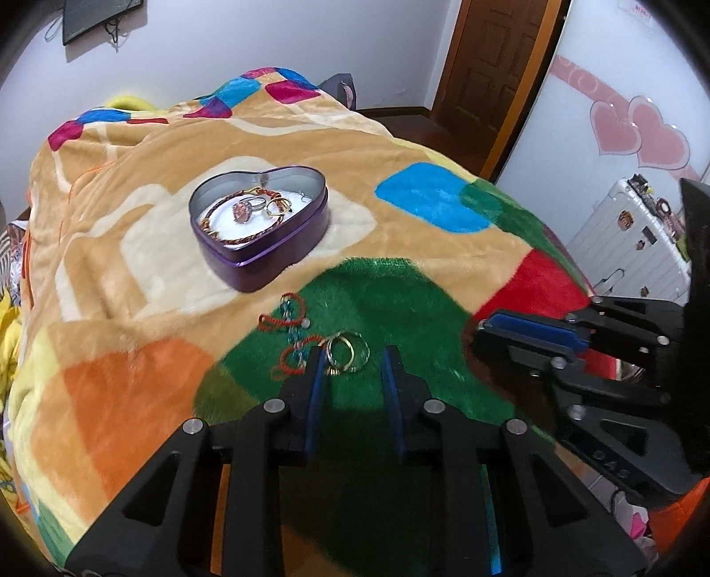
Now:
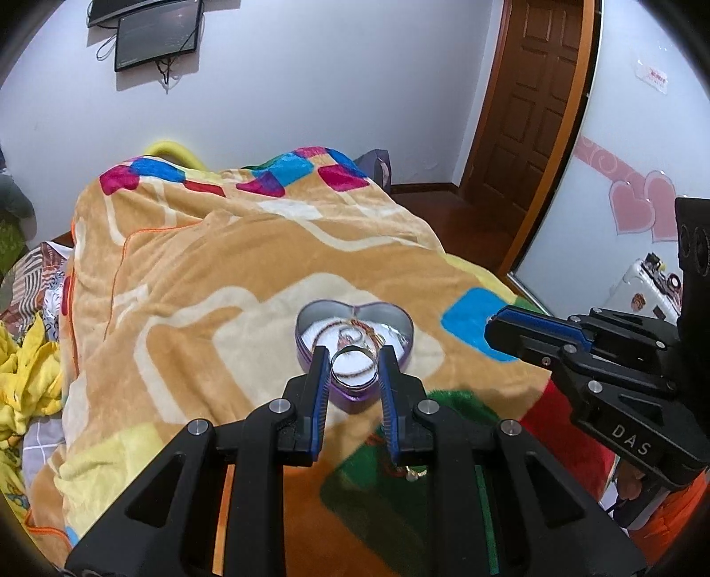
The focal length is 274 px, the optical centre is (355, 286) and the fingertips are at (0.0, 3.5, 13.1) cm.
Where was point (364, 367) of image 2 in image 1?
[260, 231]
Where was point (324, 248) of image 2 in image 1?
[247, 136]
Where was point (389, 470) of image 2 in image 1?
[284, 363]
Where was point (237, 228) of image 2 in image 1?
[162, 135]
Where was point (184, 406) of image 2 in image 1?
[84, 307]
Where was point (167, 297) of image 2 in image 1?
[91, 214]
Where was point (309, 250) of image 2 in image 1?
[229, 139]
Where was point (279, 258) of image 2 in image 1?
[197, 151]
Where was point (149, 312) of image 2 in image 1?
[74, 231]
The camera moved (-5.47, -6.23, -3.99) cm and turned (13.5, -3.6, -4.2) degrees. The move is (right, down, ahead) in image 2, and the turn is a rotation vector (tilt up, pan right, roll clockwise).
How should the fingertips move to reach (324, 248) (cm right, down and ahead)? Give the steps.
In image 1: (247, 136)
Lens distortion: too large to triangulate
Depth ≈ 32.6 cm
Right of the camera = (x − centre x) × depth ÷ focal length = (324 − 355) × 32.6 ÷ 274 = -3.7 cm
Down from the camera = (y − centre y) × depth ÷ focal length = (248 − 286) × 32.6 ÷ 274 = -4.5 cm
Offset = (right, down, depth) − fingertips = (-3.7, -4.5, 32.6) − (0.0, 3.5, 13.1) = (-3.7, -8.0, 19.5) cm
Between the fingers? no
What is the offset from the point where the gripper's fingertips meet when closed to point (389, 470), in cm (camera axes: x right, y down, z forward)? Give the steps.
In image 1: (284, 363)
Lens distortion: too large to triangulate
Depth ≈ 16.0 cm
Right of the camera ≈ 2.4 cm
Down from the camera ≈ 13.0 cm
Offset = (right, down, depth) − fingertips = (2.4, 13.0, 16.0) − (0.0, 3.5, 13.1) = (2.4, 9.5, 2.9) cm
Between the fingers? no
